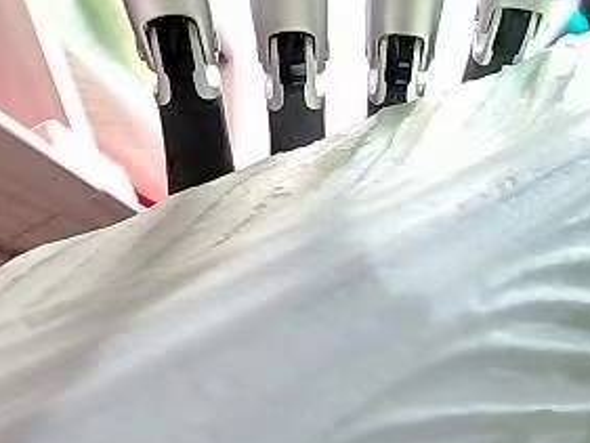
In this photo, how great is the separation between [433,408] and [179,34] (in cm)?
8.8

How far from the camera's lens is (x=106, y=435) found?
9.2 centimetres

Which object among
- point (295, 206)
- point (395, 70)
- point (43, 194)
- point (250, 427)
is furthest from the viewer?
point (43, 194)

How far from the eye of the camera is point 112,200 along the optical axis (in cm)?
43.4

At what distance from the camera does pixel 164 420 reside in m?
0.093

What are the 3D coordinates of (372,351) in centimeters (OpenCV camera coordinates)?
(1.2, 2.0, 10.0)

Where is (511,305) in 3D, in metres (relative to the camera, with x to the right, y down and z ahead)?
(0.035, 0.014, 0.104)

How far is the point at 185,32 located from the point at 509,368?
9.0 cm

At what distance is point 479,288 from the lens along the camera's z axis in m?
0.106

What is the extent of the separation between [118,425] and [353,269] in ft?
0.138

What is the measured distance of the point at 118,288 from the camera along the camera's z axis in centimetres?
11.0

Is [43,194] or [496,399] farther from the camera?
[43,194]

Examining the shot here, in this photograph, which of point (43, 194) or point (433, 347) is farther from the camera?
point (43, 194)

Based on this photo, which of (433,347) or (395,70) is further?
(395,70)

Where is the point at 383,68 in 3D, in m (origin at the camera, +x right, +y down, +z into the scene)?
(0.021, -0.036, 0.153)

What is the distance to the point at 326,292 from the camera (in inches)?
4.13

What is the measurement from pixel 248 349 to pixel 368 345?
1.8 centimetres

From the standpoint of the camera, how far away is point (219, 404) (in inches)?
3.74

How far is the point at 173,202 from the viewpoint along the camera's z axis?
0.128 metres

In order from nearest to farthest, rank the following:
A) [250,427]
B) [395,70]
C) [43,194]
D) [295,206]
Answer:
1. [250,427]
2. [295,206]
3. [395,70]
4. [43,194]

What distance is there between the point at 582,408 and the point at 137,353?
7.0cm

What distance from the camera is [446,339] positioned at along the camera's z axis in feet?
0.333

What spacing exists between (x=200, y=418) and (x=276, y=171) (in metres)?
0.052
